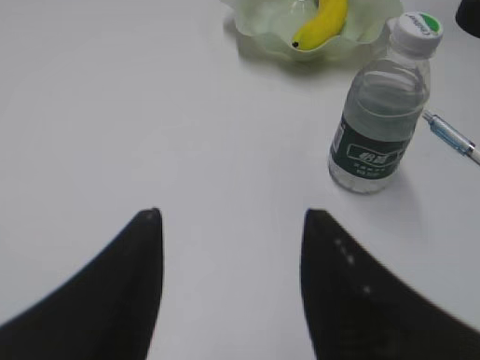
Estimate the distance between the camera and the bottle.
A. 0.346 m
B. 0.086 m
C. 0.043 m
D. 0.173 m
A. 0.346 m
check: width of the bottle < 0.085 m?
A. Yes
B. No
A. Yes
